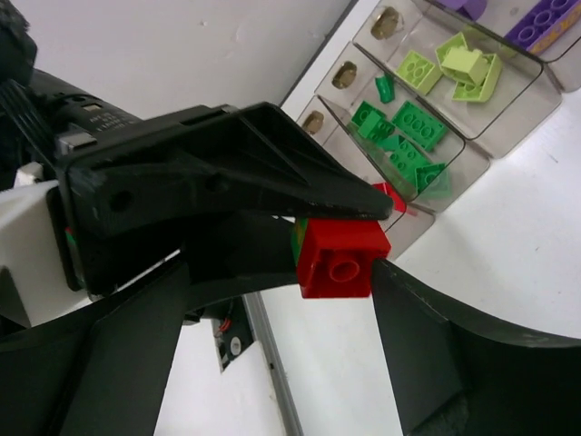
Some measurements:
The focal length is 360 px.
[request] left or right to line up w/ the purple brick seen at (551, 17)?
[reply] right
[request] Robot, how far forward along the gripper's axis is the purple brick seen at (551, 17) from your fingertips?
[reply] approximately 25.6 cm
